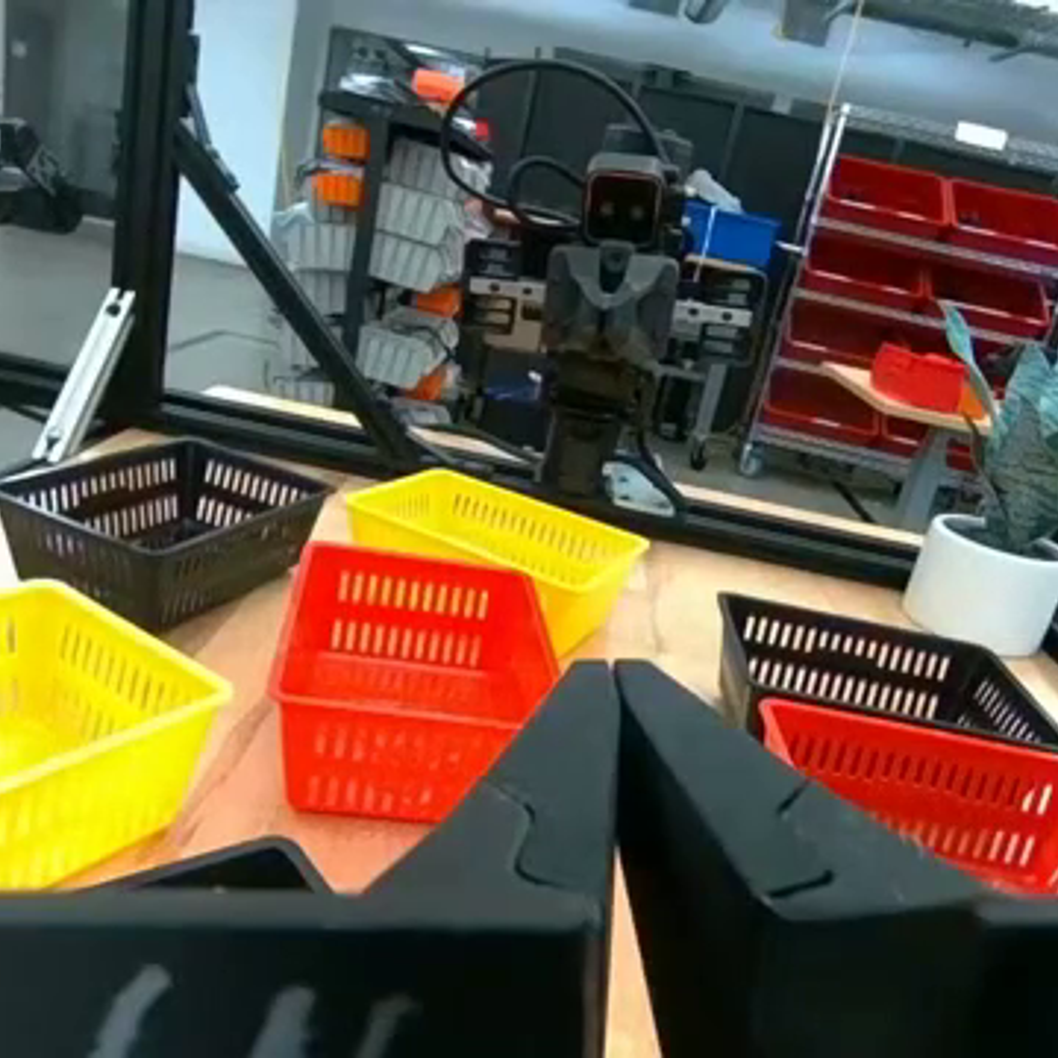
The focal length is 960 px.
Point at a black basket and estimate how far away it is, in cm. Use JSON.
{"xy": [201, 495], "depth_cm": 58.5}
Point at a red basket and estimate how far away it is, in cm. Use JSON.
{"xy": [415, 662], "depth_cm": 48.1}
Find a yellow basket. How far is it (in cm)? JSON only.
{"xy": [553, 542], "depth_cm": 59.3}
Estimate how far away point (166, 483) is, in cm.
57.0
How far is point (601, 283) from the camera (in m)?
0.561
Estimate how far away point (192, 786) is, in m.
0.364
